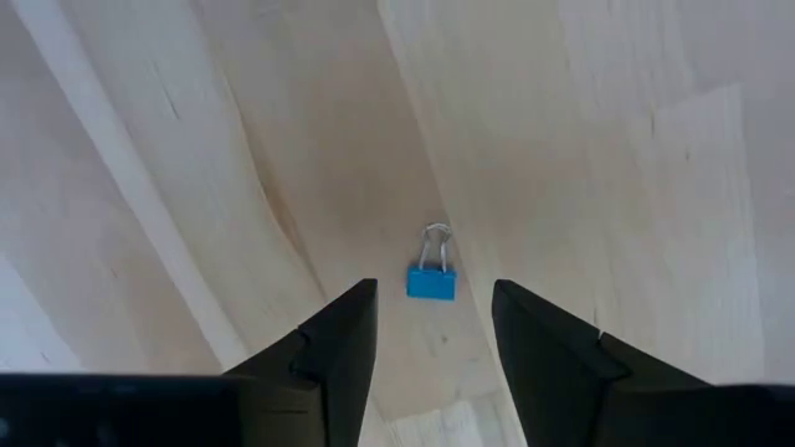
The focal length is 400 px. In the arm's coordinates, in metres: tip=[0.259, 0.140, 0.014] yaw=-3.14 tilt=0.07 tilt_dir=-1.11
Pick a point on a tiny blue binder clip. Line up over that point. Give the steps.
Tiny blue binder clip: at (431, 281)
Where the gripper would land: (434, 263)
Gap right in the picture ≈ -0.001 m
Gap up in the picture ≈ -0.006 m
Picture right, in the arm's axes = (cos(yaw), sin(yaw)) = (cos(-3.14), sin(-3.14)) = (-1.000, -0.002)
Picture up, in the arm's axes = (-sin(yaw), cos(yaw)) = (0.002, -1.000)
Move = gap right × picture right + gap up × picture up = -0.001 × (-1.000, -0.002) + (-0.006) × (0.002, -1.000) = (0.001, 0.006) m
Goal = tip + move = (0.259, 0.140) + (0.001, 0.006) = (0.260, 0.146) m
Distance to move = √(0.001² + 0.006²) = 0.006 m
Lined up to begin with (within 0.02 m)? 0.006 < 0.02, so yes
